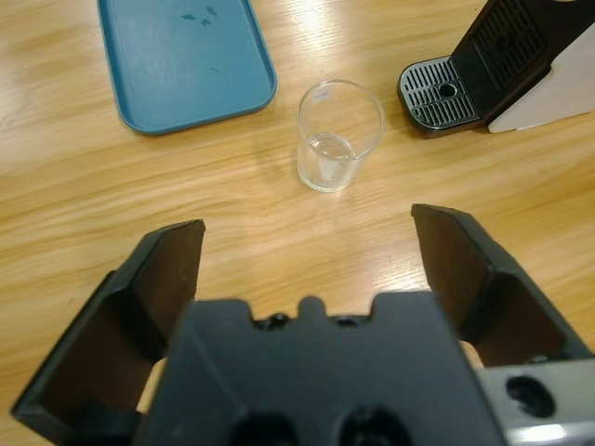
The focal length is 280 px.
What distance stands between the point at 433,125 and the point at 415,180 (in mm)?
59

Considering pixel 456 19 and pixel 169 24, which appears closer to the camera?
pixel 169 24

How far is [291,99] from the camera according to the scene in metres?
0.32

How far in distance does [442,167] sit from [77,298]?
400mm

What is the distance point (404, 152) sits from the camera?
31.3 cm

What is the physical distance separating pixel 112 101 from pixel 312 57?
230mm

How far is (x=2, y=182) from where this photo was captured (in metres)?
0.27

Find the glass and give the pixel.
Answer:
(339,135)

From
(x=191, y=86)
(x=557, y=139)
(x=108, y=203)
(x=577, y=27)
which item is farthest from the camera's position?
(x=557, y=139)

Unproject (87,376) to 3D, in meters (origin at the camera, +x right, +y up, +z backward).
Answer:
(-0.051, -0.032, -0.064)

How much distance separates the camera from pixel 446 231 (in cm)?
9.5

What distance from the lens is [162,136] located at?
29.5 cm

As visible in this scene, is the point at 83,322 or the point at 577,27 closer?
the point at 83,322

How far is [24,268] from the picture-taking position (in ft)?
0.86

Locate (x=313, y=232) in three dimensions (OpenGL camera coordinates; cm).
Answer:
(1.0, 0.8, -28.9)

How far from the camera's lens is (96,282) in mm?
264

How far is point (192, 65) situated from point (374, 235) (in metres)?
0.28

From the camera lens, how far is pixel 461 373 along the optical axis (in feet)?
0.14
